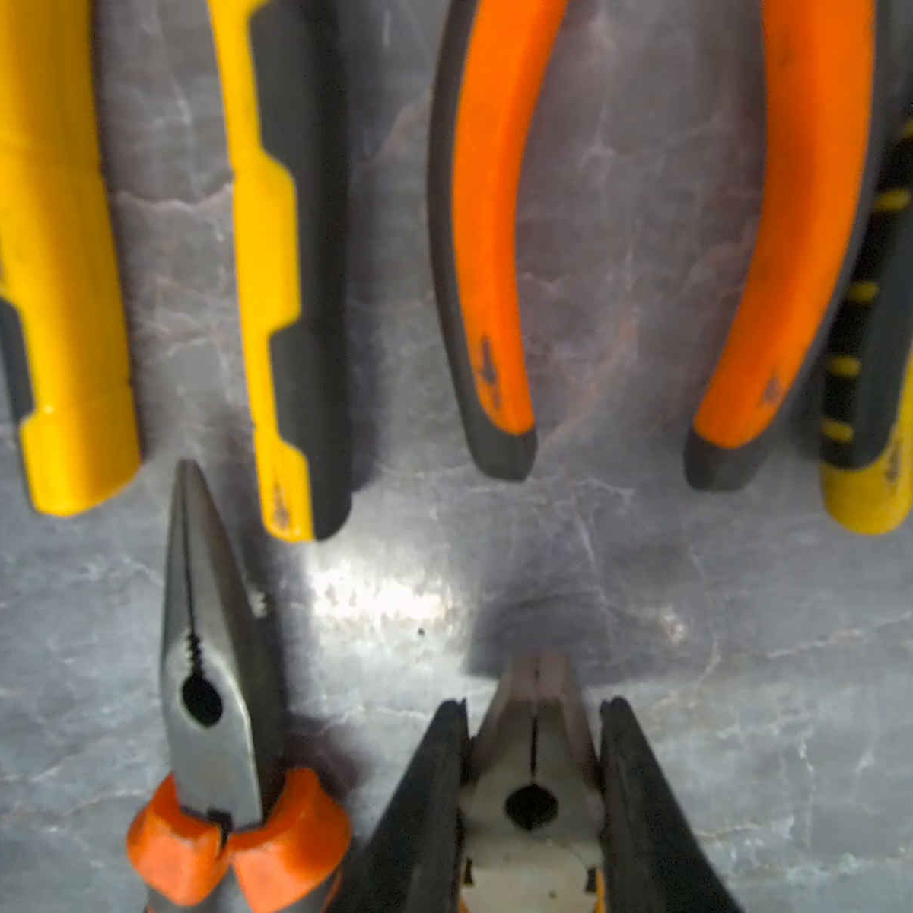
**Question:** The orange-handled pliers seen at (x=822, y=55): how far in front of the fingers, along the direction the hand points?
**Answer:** 0.010m.

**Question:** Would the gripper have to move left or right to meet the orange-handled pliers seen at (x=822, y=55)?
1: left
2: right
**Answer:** 2

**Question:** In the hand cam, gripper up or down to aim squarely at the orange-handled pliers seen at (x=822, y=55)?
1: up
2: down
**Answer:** 1

